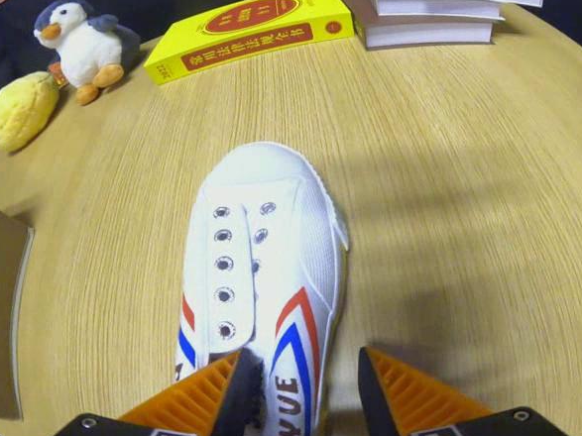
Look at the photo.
**What's the distance from my viewpoint to the wooden table at (x=500, y=231)?**
Approx. 6.9 inches

**Determine the distance from the toy penguin at (x=83, y=48) to the wooden table at (x=500, y=231).**
Approx. 22.6 inches

**Ranking pixel (x=146, y=377) and the toy penguin at (x=83, y=48) by distance from the camera, which comes out farther?**
The toy penguin at (x=83, y=48)

**20 inches — is the yellow book at (x=252, y=31) closer than that to the camera? Write 1 for yes and 0 for no.**
1

**Has pixel (x=411, y=427) got more than 6.7 inches of space between it and the camera? Write 1 for yes and 0 for no.**
0

**Taking depth into account, what's the distance between pixel (x=361, y=164) and pixel (x=429, y=1)?**
Approx. 9.4 inches

**How far is pixel (x=389, y=329) from where the picture was taken?**
Approx. 6.5 inches

